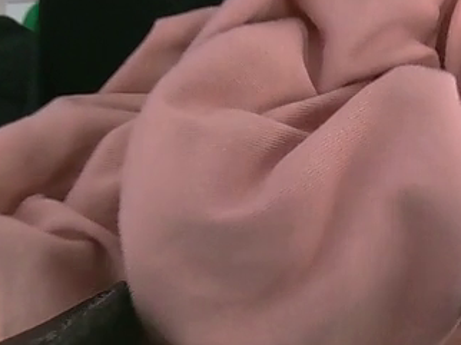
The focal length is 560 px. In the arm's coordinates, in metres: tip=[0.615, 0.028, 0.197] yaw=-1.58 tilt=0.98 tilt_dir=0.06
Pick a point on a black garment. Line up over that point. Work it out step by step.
Black garment: pixel (88, 22)
Spot straight below the gripper: (300, 292)
Offset right in the image ≈ -0.069 m
Offset up in the image ≈ 0.085 m
Image right, in the arm's axes = (cos(yaw), sin(yaw)) = (cos(-1.58), sin(-1.58)) = (-0.009, -1.000)
Image up, in the arm's axes = (-sin(yaw), cos(yaw)) = (1.000, -0.009)
Move = offset right × image right + offset up × image up = -0.069 × (-0.009, -1.000) + 0.085 × (1.000, -0.009) = (0.086, 0.068) m
New position = tip + move = (0.615, 0.028) + (0.086, 0.068) = (0.701, 0.096) m
Distance to move = √(0.086² + 0.068²) = 0.110 m
Already lined up (within 0.02 m)? 0.110 ≥ 0.02, so no
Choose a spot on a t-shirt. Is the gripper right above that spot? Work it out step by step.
T-shirt: pixel (318, 208)
Spot straight below the gripper: (300, 292)
Offset right in the image ≈ 0.008 m
Offset up in the image ≈ 0.019 m
Image right, in the arm's axes = (cos(yaw), sin(yaw)) = (cos(-1.58), sin(-1.58)) = (-0.009, -1.000)
Image up, in the arm's axes = (-sin(yaw), cos(yaw)) = (1.000, -0.009)
Move = offset right × image right + offset up × image up = 0.008 × (-0.009, -1.000) + 0.019 × (1.000, -0.009) = (0.019, -0.008) m
New position = tip + move = (0.615, 0.028) + (0.019, -0.008) = (0.634, 0.020) m
Distance to move = √(0.019² + (-0.008)²) = 0.021 m
Lined up (within 0.02 m)? 0.021 ≥ 0.02, so no
